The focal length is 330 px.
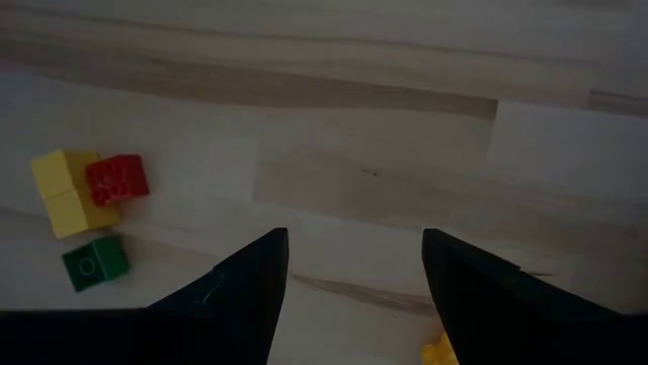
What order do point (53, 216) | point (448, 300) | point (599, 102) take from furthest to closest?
1. point (53, 216)
2. point (599, 102)
3. point (448, 300)

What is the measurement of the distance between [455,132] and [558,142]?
61mm

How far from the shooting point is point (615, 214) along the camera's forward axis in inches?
7.74

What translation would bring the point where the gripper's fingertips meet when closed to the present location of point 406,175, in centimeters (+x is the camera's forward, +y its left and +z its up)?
(10.9, -4.2, 2.4)

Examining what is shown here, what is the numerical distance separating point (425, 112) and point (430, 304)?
12.8cm

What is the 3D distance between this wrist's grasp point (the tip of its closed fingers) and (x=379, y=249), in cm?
12.1

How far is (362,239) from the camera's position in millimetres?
226

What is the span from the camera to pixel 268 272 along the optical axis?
0.265ft

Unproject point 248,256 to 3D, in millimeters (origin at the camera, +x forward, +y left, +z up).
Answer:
(82, 20, -18)

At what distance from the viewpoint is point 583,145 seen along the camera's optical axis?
197mm

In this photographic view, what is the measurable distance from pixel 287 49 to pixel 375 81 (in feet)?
0.21

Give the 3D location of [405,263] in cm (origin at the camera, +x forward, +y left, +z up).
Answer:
(22.2, -5.3, -5.3)

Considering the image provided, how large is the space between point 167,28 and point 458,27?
20.5 centimetres

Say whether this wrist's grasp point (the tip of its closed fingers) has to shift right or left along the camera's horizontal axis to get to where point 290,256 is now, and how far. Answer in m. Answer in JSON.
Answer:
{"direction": "left", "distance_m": 0.037}

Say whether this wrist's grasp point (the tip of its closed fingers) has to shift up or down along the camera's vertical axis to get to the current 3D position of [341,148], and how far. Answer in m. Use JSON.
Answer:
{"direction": "up", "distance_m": 0.043}

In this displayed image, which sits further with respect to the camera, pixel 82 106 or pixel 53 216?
pixel 82 106

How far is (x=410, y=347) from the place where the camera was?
22.5 centimetres

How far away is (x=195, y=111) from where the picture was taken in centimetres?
24.2

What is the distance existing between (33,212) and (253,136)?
209mm

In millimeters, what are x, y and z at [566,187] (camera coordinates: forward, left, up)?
(201, -147, -2)

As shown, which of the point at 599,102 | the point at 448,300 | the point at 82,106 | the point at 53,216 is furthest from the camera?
the point at 82,106

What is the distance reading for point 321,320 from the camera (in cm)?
23.6

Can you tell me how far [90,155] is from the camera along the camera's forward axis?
0.25 metres

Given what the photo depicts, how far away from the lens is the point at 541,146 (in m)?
0.20

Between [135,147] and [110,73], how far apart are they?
60 millimetres

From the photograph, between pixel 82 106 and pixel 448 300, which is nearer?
pixel 448 300

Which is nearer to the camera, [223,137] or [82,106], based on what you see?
[223,137]
